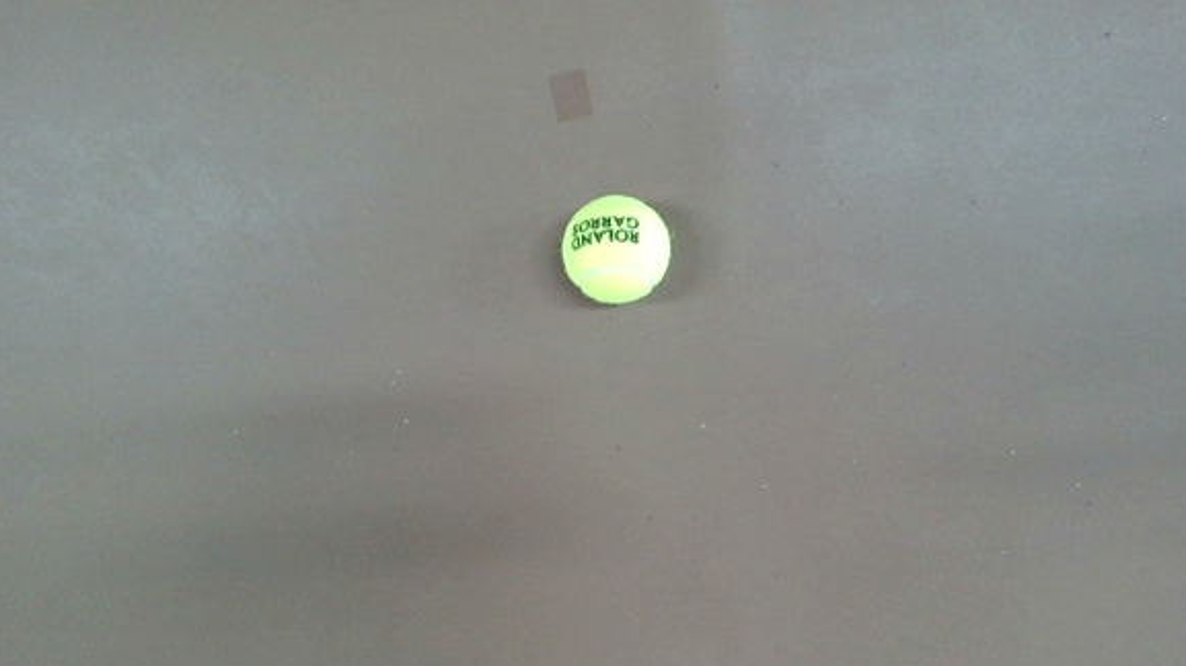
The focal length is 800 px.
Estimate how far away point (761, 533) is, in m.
0.579
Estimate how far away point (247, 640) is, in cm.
61.0
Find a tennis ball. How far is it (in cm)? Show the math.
Location: (617, 239)
Endpoints: (562, 249), (669, 249)
Span in pixels = 669 - 562 = 107 px
Physical span ≈ 6.6 cm
Distance from the camera = focal length × physical span / span in pixels = 800 × 6.6 / 107 = 49.3 cm
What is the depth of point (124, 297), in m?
0.560
